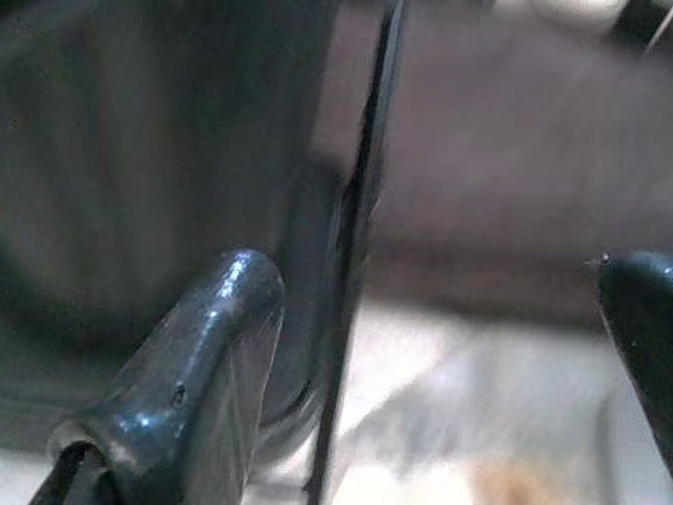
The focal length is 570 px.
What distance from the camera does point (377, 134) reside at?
501 millimetres

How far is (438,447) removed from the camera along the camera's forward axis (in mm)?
858

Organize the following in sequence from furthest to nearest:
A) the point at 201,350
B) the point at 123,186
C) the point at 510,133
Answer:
the point at 510,133 → the point at 123,186 → the point at 201,350

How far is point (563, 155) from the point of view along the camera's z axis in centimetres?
77.0

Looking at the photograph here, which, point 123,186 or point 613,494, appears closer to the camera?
point 123,186

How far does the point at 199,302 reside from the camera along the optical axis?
7.6 cm

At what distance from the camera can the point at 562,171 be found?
0.773 metres

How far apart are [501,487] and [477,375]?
186 mm

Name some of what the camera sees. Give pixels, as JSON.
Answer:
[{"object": "blurred bucket wall", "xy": [236, 117]}]

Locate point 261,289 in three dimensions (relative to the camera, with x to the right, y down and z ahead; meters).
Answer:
(-0.011, 0.006, 0.089)

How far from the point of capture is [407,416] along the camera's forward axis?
890 millimetres

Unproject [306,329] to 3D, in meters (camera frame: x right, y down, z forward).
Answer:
(-0.022, 0.058, 0.440)

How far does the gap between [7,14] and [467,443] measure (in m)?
0.830

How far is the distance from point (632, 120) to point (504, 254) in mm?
258

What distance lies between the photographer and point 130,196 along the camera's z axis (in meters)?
0.293

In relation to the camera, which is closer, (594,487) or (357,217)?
(357,217)

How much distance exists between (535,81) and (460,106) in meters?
0.124

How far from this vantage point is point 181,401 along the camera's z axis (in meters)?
0.061
